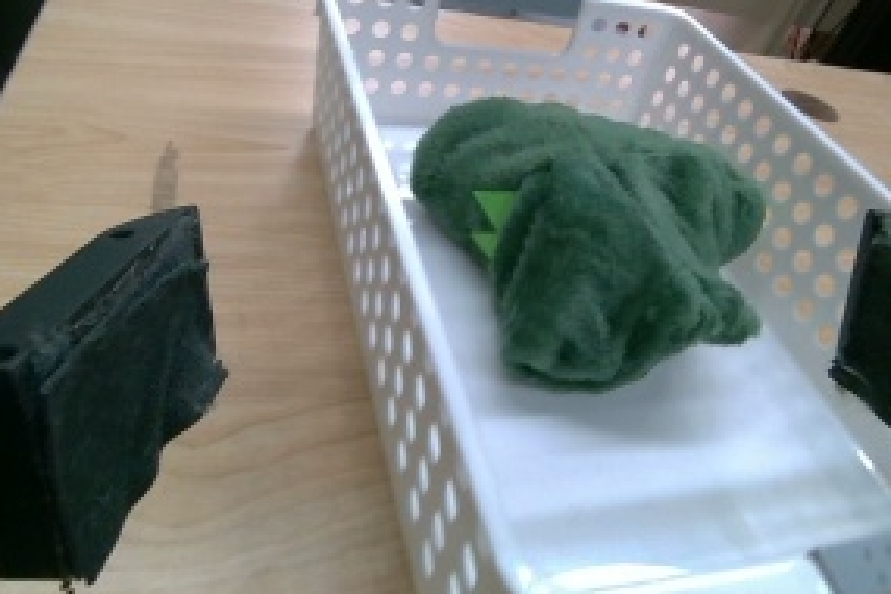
If the basket at pixel column 711, row 479 were shoved to the right across the picture, would it head toward the middle or the edge?
A) the edge B) the middle
=> A
After a vertical flip (top swapped with bottom), which half of the image would the part of the green cloth at pixel column 604, row 211 be in, left or right?
A) right B) left
=> A
To push the basket at pixel column 711, row 479 off the farther of the photo's left and right edges, which side of it do I poke, left or right?
A) left B) right
=> B
